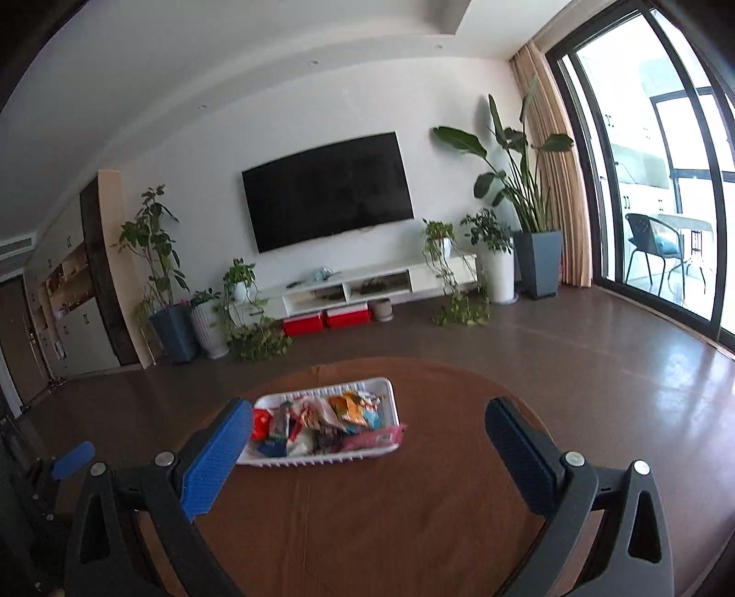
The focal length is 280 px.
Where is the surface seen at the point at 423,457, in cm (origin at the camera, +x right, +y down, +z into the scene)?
(7.9, 19.9, 36.1)

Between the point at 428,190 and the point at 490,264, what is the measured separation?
0.842 m

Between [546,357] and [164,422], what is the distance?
244.7cm

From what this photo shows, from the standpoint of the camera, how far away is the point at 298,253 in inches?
94.76

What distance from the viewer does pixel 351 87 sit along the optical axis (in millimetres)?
1942

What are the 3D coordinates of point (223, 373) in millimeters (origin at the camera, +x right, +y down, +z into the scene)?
(-1160, 442, 2011)

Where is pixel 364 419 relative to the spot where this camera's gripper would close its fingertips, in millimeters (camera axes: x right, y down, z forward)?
(-8, 118, 280)

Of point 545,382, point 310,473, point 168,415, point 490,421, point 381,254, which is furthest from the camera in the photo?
point 381,254

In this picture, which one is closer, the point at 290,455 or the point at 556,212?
the point at 290,455

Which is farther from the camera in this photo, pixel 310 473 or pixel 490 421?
pixel 310 473

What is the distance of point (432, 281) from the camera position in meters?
2.235

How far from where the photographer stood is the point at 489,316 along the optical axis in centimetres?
211.0

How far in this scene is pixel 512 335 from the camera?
1727 mm

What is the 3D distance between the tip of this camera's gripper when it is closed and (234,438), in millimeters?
65

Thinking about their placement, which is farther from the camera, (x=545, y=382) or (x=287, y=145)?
(x=287, y=145)

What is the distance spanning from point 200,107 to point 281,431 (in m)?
3.013

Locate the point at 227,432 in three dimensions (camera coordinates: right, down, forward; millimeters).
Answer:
(-50, 40, 84)

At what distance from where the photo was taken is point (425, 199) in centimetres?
230.7

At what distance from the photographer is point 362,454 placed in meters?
0.358

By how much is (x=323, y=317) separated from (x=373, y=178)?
1.284 meters

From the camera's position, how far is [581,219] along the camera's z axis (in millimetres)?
2028

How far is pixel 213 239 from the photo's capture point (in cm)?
229.4

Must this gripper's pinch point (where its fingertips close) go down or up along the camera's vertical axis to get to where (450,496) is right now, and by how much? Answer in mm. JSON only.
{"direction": "down", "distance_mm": 183}

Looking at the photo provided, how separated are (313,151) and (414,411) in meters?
2.358

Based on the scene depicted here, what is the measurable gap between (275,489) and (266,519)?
0.056m

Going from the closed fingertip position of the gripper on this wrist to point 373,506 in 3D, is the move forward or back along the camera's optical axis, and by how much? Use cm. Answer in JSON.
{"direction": "forward", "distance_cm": 16.4}

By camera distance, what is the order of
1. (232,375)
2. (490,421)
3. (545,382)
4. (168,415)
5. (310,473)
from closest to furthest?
(490,421) → (310,473) → (545,382) → (168,415) → (232,375)
